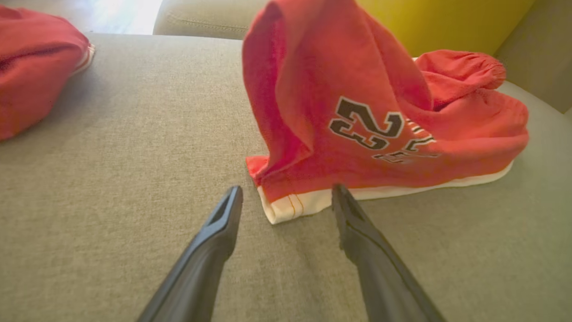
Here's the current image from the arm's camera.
<question>Any idea how far the spot at pixel (267, 85) is from the spot at pixel (64, 211)?
A. 208 mm
B. 127 mm</question>
<answer>B.</answer>
<question>Distance, the spot at pixel (469, 120) to the spot at pixel (132, 178)?
A. 268 mm
B. 565 mm</question>
<answer>A.</answer>
<question>Which is at less depth: the spot at pixel (132, 178) or the spot at pixel (267, 85)?
A. the spot at pixel (267, 85)
B. the spot at pixel (132, 178)</question>
<answer>A.</answer>
<question>camera to the spot at pixel (64, 211) distance pls
A. 115 mm
B. 185 mm
C. 481 mm
D. 298 mm</question>
<answer>A.</answer>
<question>Could you estimate how far the spot at pixel (83, 149) is from the camera?
A. 141 mm
B. 84 mm
C. 238 mm</question>
<answer>A.</answer>
